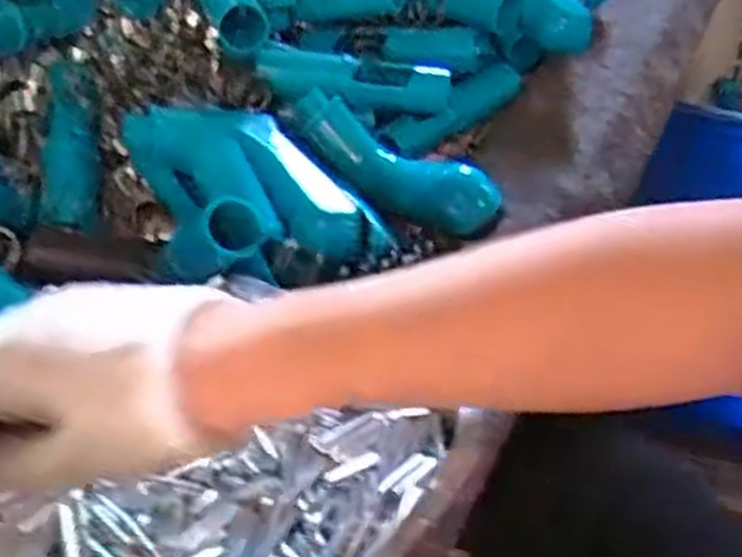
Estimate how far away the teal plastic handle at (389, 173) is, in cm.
52.6
